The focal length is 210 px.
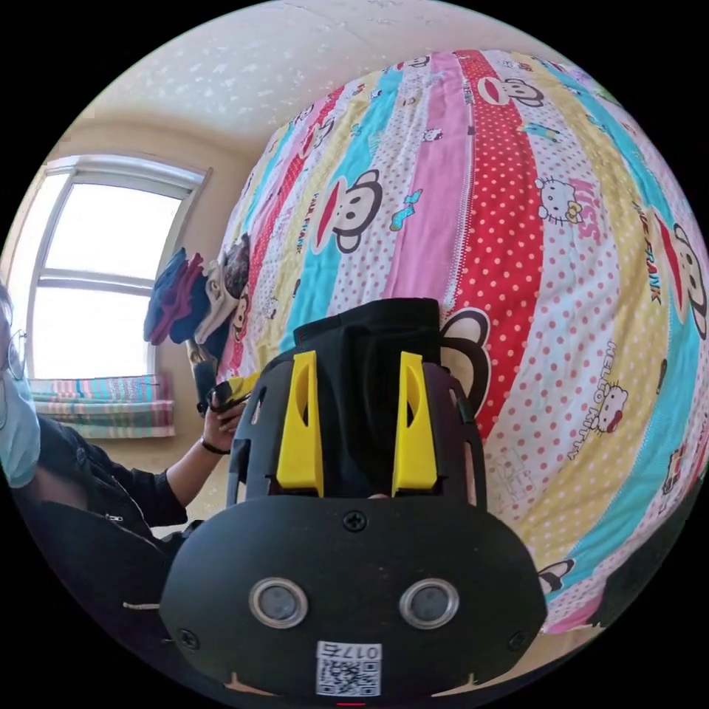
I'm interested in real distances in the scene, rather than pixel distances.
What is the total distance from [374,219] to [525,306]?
251mm

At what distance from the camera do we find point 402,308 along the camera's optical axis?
0.217m

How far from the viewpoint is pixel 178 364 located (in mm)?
1066

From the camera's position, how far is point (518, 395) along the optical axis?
0.165 metres

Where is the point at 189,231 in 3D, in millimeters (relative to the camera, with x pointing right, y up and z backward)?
(-1074, 845, -929)

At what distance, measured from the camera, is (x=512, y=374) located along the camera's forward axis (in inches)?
6.69

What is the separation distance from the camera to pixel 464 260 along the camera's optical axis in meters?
0.202

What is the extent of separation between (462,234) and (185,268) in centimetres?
76.3

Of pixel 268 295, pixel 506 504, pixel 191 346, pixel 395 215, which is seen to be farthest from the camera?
pixel 191 346

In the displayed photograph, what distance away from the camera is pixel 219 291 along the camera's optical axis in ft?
1.808

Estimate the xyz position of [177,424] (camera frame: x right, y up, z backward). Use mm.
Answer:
(-1234, -441, -1093)

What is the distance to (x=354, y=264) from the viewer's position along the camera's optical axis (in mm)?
307

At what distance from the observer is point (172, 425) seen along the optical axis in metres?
1.042

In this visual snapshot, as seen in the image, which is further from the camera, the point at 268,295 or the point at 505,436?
the point at 268,295

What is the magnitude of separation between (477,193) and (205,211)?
1574mm

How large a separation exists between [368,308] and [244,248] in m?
0.616

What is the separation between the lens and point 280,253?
440 millimetres

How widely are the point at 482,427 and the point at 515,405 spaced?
0.134ft

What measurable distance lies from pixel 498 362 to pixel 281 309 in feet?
1.317

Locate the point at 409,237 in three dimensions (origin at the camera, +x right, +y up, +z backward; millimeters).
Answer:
(76, 170, -248)

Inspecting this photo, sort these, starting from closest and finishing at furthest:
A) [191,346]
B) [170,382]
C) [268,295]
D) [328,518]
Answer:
[328,518], [268,295], [191,346], [170,382]

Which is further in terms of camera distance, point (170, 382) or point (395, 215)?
point (170, 382)

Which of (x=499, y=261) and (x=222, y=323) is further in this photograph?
(x=222, y=323)
